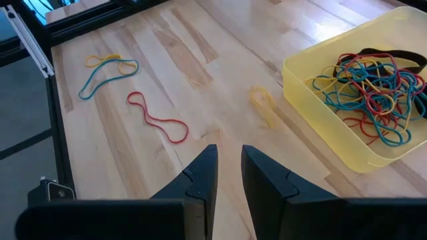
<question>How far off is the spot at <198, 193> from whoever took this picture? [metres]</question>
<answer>That's 0.06 metres.</answer>
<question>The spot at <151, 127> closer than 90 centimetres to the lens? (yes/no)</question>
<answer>yes</answer>
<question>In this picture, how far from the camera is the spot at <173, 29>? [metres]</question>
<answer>Looks like 0.51 metres.</answer>
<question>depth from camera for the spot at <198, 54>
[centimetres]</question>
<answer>I'd say 45 centimetres.</answer>
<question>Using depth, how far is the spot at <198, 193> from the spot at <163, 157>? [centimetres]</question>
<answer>My estimate is 28 centimetres.</answer>
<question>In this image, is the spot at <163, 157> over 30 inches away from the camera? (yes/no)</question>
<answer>no</answer>
